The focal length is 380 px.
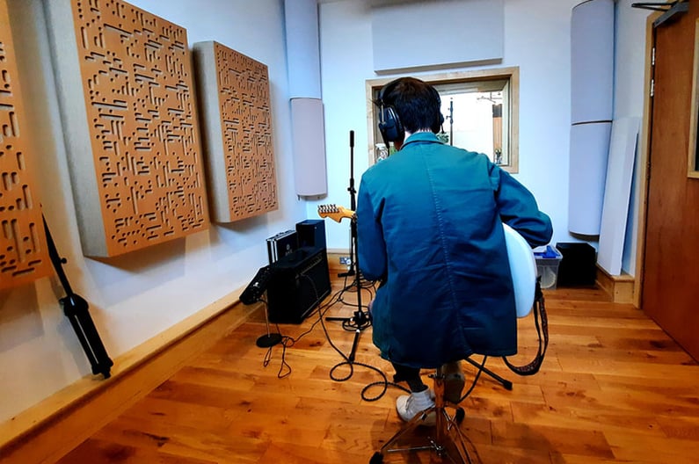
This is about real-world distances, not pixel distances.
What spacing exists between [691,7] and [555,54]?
54.1 inches

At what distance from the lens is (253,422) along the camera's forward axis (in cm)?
171

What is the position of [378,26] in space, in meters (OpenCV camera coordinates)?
(0.27, -1.93, 3.60)

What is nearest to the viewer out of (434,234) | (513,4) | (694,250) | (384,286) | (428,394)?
(434,234)

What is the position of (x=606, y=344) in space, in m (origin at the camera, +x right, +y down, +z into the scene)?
(1.50, 0.66, 2.25)

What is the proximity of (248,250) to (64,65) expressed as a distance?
5.57ft

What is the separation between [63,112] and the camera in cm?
159

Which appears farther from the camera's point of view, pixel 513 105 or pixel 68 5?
pixel 513 105

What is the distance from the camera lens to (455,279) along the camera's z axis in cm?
101

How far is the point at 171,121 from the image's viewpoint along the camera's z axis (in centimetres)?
202

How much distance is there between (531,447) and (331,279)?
2.52 meters

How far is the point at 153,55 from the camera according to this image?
1.90m

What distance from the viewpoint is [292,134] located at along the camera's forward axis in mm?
3732

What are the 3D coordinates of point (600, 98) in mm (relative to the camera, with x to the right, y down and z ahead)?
(2004, -1062, 3059)

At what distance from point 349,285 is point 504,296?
2589 millimetres

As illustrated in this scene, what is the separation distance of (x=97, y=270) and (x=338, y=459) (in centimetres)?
135

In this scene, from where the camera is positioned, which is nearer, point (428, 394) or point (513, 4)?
point (428, 394)

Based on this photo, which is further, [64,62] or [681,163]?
[681,163]

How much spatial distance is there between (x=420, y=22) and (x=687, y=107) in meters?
2.22

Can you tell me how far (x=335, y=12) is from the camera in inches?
148

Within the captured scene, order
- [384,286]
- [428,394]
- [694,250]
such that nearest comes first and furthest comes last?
[384,286], [428,394], [694,250]

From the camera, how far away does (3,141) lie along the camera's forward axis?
4.23ft

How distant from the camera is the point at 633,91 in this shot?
2.77 metres
